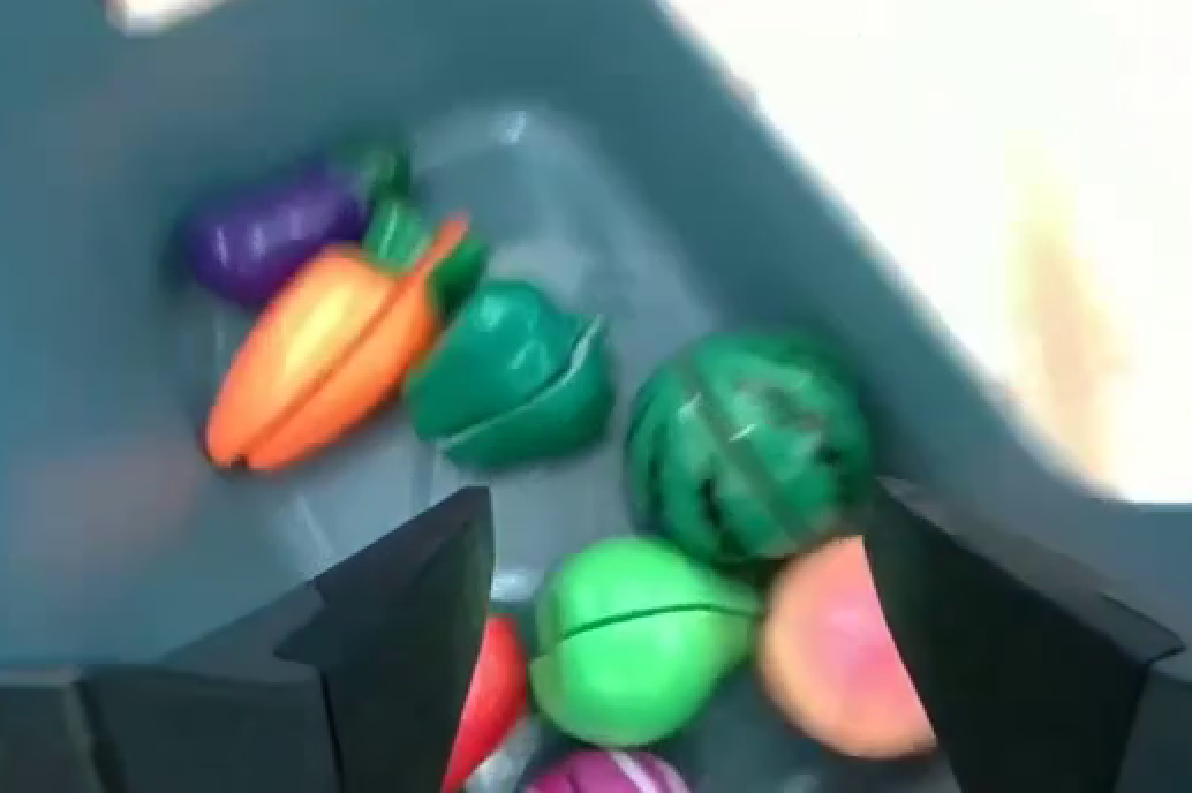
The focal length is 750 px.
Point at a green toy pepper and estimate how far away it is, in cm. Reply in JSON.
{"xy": [510, 390], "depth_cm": 19.7}
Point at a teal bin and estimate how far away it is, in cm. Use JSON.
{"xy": [70, 547], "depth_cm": 14.5}
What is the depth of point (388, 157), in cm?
22.9
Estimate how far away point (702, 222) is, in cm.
22.5
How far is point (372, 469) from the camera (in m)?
0.219
